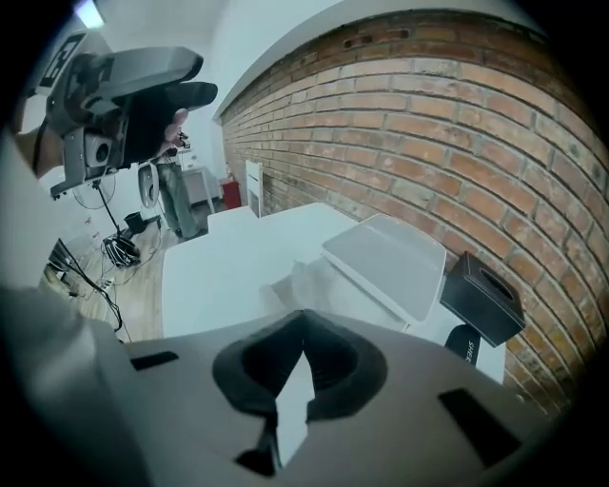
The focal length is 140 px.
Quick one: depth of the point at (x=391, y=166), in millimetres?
336 mm
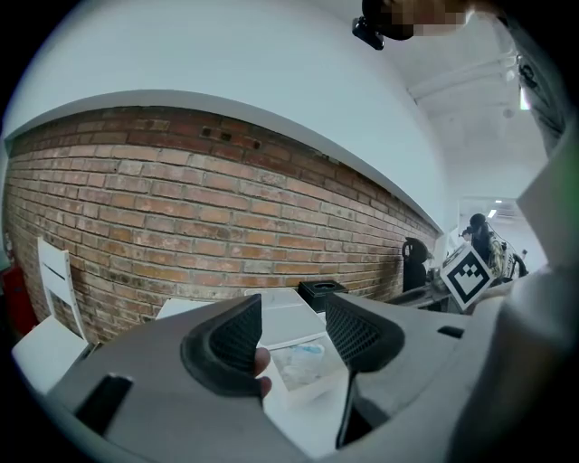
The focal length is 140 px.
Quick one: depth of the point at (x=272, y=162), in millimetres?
491 mm
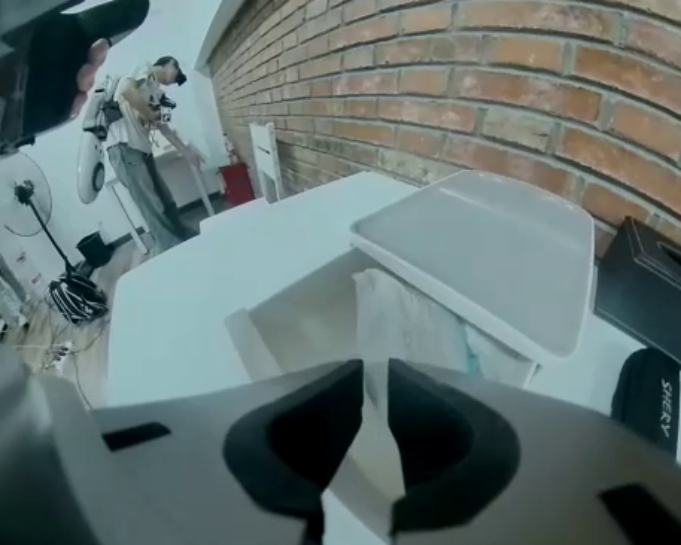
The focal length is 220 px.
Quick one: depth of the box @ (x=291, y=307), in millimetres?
173 mm
